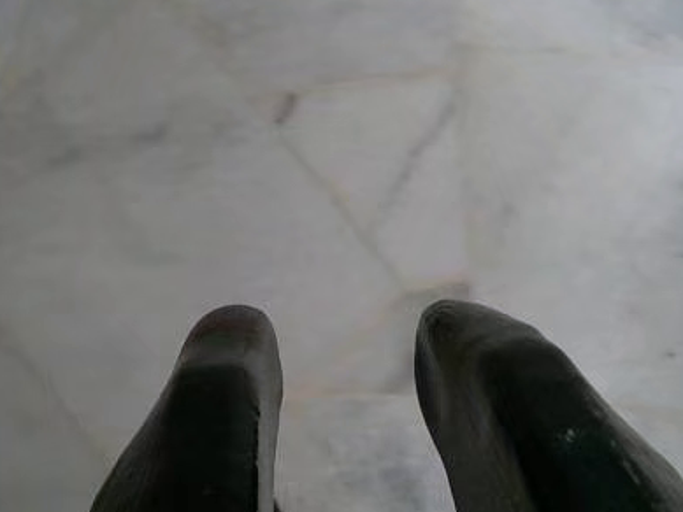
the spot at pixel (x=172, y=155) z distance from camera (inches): 26.6
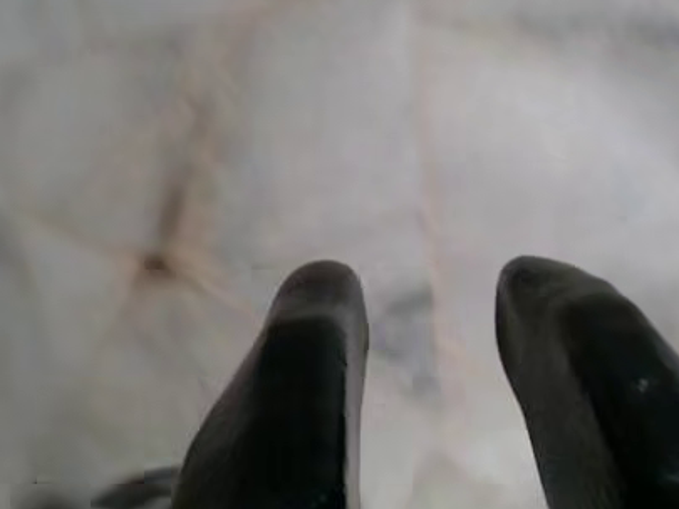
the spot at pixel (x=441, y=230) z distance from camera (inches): 25.6
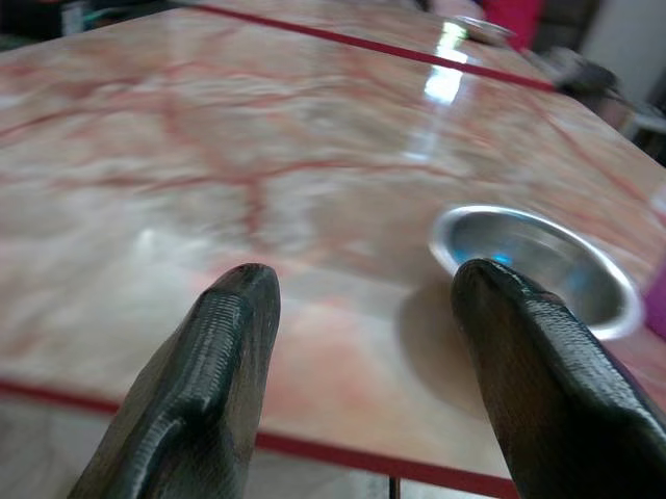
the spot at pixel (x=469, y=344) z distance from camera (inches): 3.8
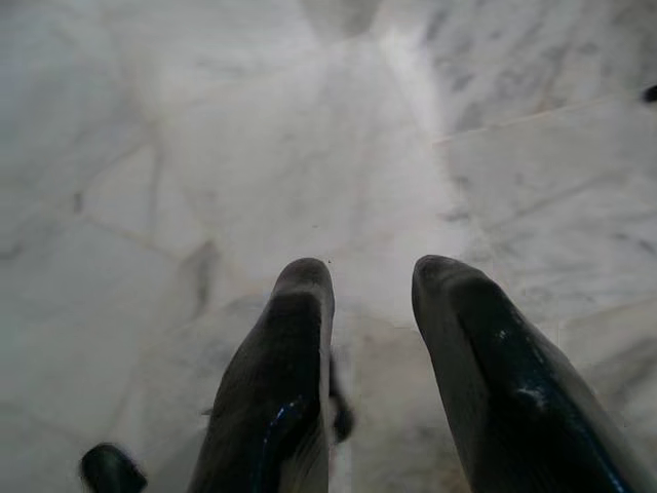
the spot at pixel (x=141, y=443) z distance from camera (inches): 25.7
